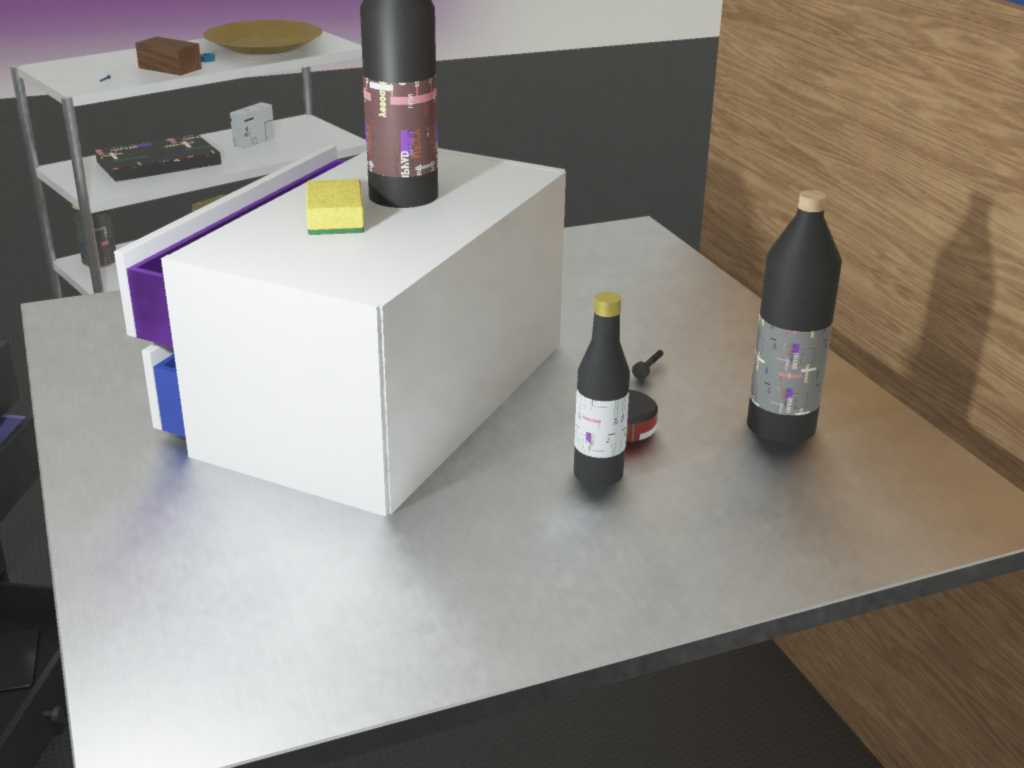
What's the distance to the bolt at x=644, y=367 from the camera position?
about 1.66 m
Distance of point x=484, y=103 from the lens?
about 5.40 m
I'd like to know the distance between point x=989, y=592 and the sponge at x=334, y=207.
about 1.04 m
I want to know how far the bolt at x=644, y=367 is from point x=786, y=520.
about 0.35 m
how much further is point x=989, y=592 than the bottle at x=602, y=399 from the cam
about 0.32 m
